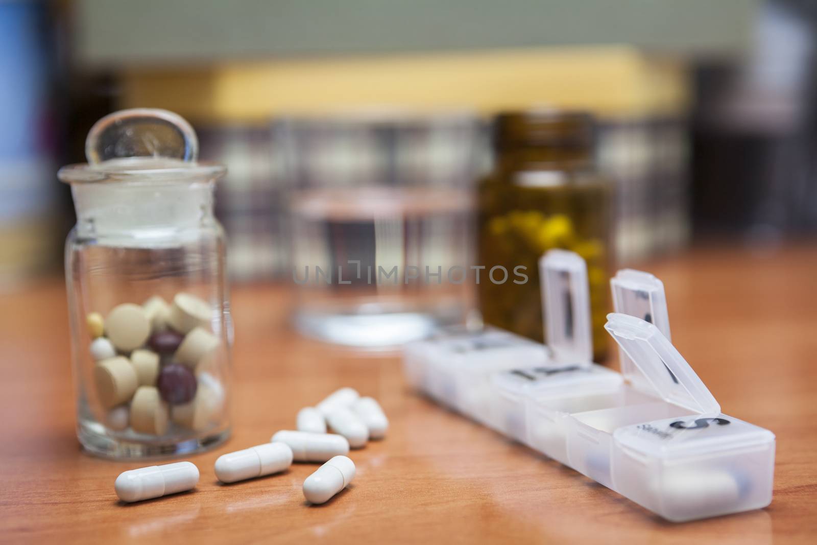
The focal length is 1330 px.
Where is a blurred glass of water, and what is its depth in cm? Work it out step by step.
Location: (382, 224)
Endpoints: (367, 347), (396, 116)
Apparent span = √((396 − 367)² + (347 − 116)²) = 233 px
True span ≈ 8.9 cm
Depth = focal length × true span / apparent span = 1330 × 8.9 / 233 = 50.8 cm
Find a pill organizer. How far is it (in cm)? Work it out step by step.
Location: (627, 406)
Endpoints: (408, 351), (770, 498)
Apparent span = √((770 − 408)² + (498 − 351)²) = 391 px
True span ≈ 9.8 cm
Depth = focal length × true span / apparent span = 1330 × 9.8 / 391 = 33.3 cm
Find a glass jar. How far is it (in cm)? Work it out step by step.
Location: (146, 291)
Endpoints: (139, 110), (153, 455)
Apparent span = √((153 − 139)² + (455 − 110)²) = 345 px
True span ≈ 9.3 cm
Depth = focal length × true span / apparent span = 1330 × 9.3 / 345 = 35.9 cm
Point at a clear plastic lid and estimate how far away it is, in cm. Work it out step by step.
Location: (691, 435)
Endpoints: (615, 437), (771, 432)
Apparent span = √((771 − 615)² + (437 − 432)²) = 156 px
True span ≈ 3.6 cm
Depth = focal length × true span / apparent span = 1330 × 3.6 / 156 = 30.7 cm
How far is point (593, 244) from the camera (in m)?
0.432
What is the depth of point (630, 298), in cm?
34.4
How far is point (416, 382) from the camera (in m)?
0.416
